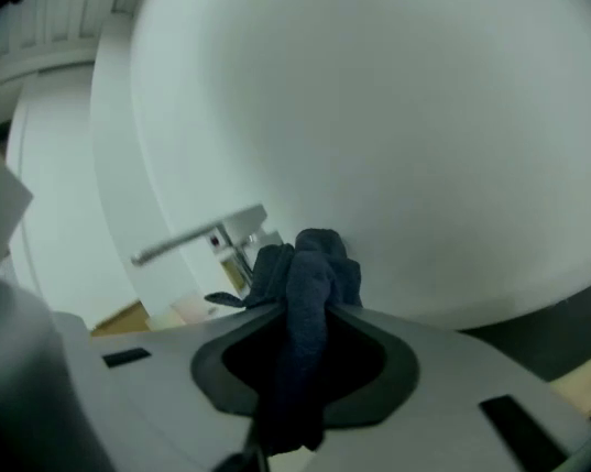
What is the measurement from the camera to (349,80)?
9.4 centimetres

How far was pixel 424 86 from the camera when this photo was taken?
6.9 centimetres

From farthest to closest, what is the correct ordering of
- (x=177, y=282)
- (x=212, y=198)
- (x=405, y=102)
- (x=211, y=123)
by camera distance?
(x=177, y=282), (x=212, y=198), (x=211, y=123), (x=405, y=102)

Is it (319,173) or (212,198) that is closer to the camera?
(319,173)

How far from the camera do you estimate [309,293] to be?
9.7 centimetres

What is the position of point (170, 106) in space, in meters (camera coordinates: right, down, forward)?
(-0.274, -0.269, 0.247)

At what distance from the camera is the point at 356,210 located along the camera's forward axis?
5.62 inches

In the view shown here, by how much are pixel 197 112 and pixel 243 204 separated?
17.4 cm

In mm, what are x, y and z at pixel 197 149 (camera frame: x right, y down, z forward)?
(-171, -146, 243)

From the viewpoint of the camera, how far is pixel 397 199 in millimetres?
117

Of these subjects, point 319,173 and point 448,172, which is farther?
point 319,173

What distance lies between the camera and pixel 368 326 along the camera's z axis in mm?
72

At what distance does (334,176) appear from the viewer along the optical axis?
0.140 m

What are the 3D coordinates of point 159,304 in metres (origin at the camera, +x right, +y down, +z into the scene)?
(-0.454, 0.233, 0.454)

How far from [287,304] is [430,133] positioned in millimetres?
151

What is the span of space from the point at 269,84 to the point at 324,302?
0.659 feet

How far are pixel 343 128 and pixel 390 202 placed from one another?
0.238 feet

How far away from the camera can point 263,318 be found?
0.272ft

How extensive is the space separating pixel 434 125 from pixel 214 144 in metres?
0.264

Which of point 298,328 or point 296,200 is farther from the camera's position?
point 296,200

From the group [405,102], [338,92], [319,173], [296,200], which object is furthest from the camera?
[296,200]

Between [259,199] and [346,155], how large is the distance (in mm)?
122

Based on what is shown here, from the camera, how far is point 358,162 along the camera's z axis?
0.401 ft
